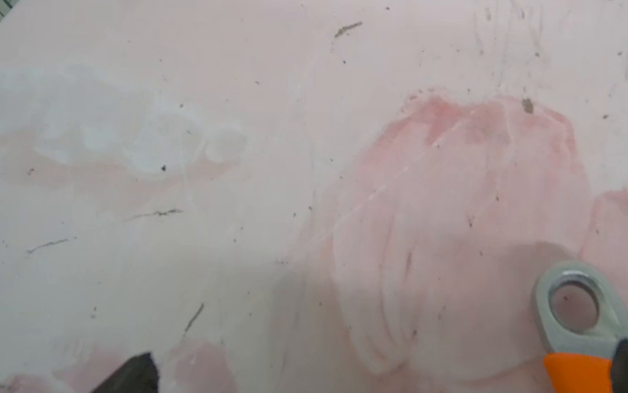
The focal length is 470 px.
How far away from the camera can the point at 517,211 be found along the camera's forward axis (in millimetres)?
147

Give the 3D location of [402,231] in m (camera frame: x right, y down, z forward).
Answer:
(0.030, 0.010, 0.154)

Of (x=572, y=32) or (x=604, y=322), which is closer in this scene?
(x=604, y=322)

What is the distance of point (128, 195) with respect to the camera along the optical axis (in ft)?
0.605

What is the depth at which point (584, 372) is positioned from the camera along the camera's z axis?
0.114 meters

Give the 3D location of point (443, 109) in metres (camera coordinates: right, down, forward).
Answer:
(0.049, -0.031, 0.169)

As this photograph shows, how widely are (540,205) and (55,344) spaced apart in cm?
15.7

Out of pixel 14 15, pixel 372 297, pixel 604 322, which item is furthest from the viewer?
pixel 14 15

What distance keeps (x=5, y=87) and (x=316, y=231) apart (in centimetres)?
15.9

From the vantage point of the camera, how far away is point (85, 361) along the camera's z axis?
6.39 inches

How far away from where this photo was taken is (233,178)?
6.99 inches

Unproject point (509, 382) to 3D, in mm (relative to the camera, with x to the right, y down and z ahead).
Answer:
(54, 47, 130)

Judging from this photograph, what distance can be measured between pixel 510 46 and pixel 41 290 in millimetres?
186

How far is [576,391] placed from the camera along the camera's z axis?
0.113 metres

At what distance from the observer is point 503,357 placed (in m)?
0.132

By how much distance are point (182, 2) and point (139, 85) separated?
4.7 centimetres

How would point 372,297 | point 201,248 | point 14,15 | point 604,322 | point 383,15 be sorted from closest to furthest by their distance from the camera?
point 604,322 < point 372,297 < point 201,248 < point 383,15 < point 14,15

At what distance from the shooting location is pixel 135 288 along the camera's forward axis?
0.168 metres

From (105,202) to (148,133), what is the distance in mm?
28

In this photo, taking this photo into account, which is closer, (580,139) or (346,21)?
(580,139)

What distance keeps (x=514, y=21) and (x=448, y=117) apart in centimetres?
5.4

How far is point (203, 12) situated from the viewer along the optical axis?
0.218 metres

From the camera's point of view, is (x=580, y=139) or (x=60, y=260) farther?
(x=60, y=260)
